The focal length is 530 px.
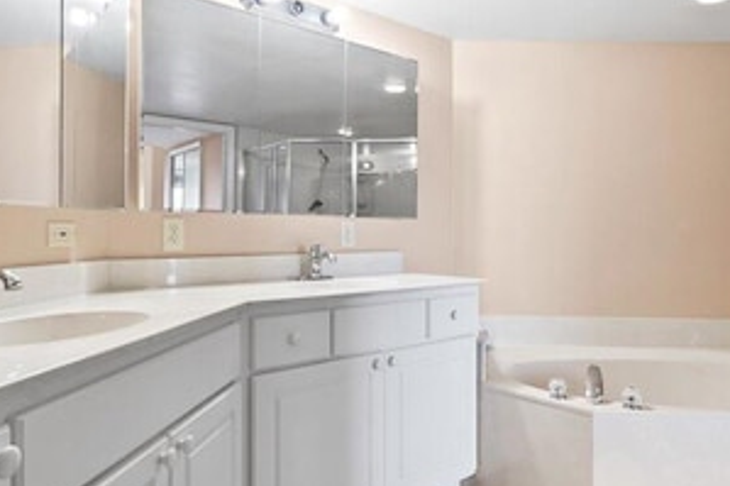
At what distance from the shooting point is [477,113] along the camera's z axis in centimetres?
263

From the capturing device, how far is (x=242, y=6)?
2.00m

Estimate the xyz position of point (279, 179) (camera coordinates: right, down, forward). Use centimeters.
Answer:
(-30, -24, 210)

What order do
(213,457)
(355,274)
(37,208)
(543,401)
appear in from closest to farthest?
(213,457)
(37,208)
(543,401)
(355,274)

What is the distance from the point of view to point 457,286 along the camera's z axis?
1.92m

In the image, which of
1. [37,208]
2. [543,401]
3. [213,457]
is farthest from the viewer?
[543,401]

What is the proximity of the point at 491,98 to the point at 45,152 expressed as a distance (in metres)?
1.93

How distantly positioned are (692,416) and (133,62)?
2209mm

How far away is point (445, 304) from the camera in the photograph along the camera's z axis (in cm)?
189

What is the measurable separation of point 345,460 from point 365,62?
62.9 inches

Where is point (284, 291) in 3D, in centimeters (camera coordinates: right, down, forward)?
(-23, 15, 167)

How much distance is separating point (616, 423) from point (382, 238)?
1.21 meters

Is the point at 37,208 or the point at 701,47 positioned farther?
the point at 701,47

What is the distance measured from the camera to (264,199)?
2062 millimetres

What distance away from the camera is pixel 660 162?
252 cm

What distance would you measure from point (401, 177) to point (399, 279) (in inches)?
22.6

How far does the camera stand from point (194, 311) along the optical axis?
4.23 feet

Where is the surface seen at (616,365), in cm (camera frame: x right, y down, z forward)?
(120, 57, 237)

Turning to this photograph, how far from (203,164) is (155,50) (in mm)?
400

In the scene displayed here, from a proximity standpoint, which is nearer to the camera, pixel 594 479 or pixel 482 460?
pixel 594 479

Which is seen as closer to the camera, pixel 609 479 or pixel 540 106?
pixel 609 479

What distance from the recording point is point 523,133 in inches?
103

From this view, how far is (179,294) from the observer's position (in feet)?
5.43
